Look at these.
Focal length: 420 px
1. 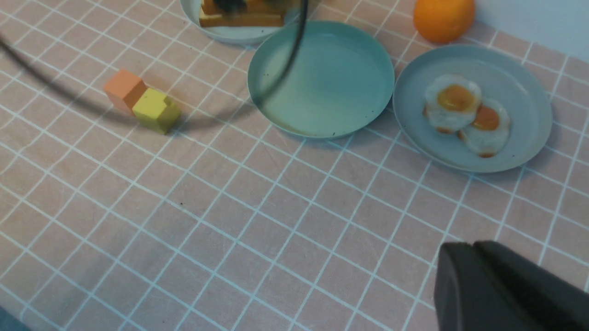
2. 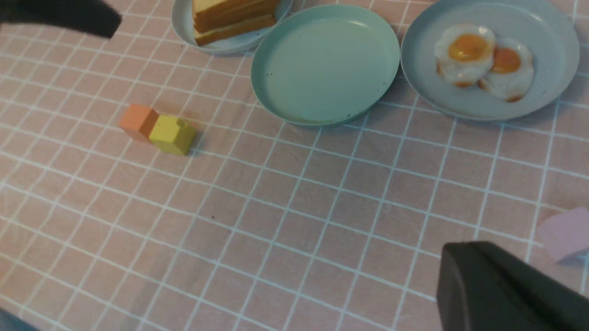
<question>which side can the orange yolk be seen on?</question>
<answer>right</answer>
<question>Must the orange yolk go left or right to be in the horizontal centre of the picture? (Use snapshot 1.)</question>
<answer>left</answer>
